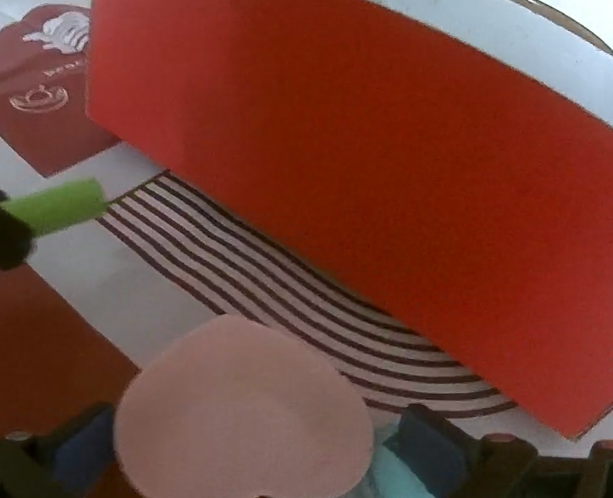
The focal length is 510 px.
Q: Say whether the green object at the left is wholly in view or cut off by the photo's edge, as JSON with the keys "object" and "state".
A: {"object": "green stick-like object", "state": "cut off by the photo's edge"}
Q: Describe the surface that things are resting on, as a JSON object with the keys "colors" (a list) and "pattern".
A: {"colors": ["white", "red", "brown", "black"], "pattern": "printed blocks of color with a band of dark curved stripes"}
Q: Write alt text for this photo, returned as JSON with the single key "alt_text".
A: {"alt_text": "Close-up from a gripper camera of a rounded pink object at the bottom, a large flat-sided red object behind it, and a green stick-like object at the left, over a printed surface with dark stripes."}
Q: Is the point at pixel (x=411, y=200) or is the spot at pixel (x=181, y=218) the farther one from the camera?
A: spot at pixel (x=181, y=218)
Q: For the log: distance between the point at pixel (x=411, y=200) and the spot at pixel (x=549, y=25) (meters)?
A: 0.221
